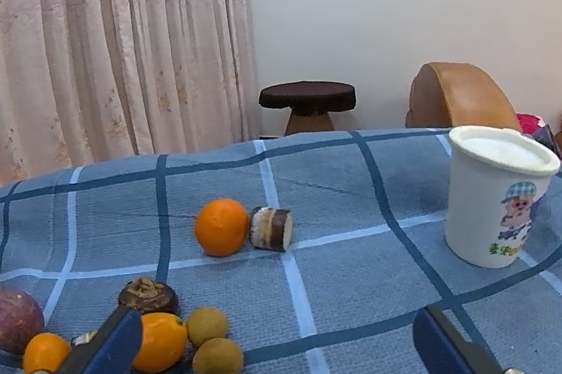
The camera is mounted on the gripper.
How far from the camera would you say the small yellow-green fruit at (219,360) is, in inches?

6.5 in

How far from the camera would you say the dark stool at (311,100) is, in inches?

74.1 in

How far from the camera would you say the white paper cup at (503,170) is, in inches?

7.2 in

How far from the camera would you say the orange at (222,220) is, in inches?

10.2 in

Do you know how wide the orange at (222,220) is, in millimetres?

45 mm

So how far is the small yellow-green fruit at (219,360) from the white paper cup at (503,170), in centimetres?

21.8 cm

